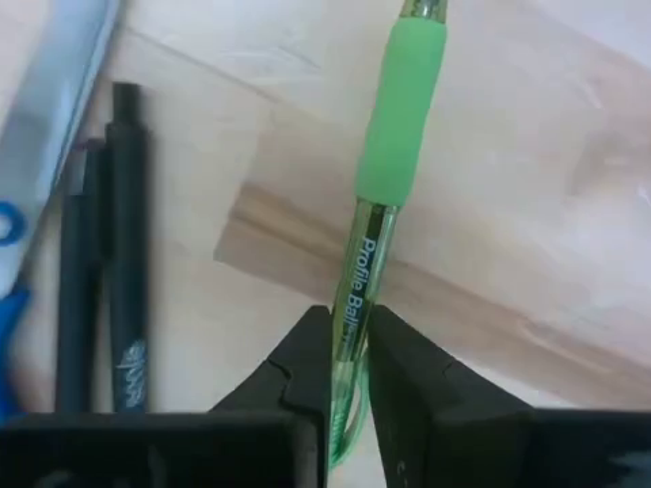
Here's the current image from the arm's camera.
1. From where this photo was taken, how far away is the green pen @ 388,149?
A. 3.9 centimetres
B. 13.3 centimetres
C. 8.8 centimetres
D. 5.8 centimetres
C
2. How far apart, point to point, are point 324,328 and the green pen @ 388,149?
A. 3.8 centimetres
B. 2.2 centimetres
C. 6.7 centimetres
A
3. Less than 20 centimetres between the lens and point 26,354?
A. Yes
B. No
A
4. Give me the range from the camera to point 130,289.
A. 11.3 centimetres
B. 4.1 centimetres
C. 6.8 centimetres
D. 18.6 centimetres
A
